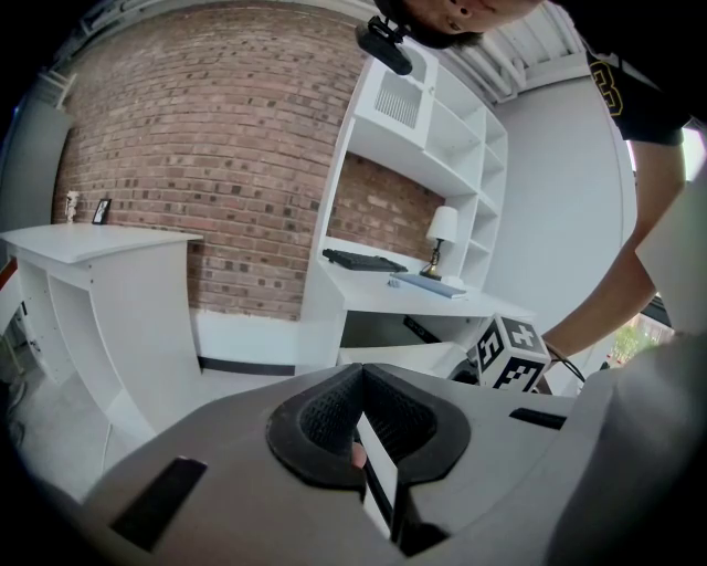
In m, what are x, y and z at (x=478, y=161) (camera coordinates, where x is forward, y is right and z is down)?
(0.669, 0.650, -0.649)

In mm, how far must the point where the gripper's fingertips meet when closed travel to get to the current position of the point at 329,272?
267

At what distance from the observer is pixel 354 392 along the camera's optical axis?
0.300ft

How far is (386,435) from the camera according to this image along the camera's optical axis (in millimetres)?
75

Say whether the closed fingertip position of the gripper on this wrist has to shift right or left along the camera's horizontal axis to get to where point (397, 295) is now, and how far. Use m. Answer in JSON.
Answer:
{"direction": "right", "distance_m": 0.063}

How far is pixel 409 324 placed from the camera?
0.644 metres

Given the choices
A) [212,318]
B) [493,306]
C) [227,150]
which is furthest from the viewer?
[212,318]

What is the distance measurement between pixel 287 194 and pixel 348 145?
356 millimetres

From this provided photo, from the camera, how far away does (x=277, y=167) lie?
64.4 cm

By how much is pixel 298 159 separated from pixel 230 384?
125.8cm

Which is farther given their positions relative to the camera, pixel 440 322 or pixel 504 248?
pixel 504 248

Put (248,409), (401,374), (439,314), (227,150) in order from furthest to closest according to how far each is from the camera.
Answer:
(227,150)
(439,314)
(401,374)
(248,409)

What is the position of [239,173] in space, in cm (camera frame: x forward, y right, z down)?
(58.8, -54.5, -49.9)

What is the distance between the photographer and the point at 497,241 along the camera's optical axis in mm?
868

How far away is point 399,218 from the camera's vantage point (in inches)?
36.45

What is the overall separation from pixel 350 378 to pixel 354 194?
2.868 feet

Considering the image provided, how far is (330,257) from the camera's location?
502mm

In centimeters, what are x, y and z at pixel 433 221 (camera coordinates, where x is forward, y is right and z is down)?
(81.0, 39.6, -31.8)

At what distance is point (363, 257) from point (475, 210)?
658mm

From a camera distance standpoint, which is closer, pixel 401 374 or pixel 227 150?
pixel 401 374

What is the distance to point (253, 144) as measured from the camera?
0.567 m

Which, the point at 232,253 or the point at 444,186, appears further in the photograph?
the point at 444,186

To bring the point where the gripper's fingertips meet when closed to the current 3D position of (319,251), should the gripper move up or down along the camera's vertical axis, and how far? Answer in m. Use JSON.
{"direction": "up", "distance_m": 0.152}

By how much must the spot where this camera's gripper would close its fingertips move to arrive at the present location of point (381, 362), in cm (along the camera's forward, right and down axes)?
(21.4, 4.0, 11.2)

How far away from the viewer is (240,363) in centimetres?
81.8

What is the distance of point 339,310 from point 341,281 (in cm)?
8.4

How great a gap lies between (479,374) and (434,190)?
1.008 metres
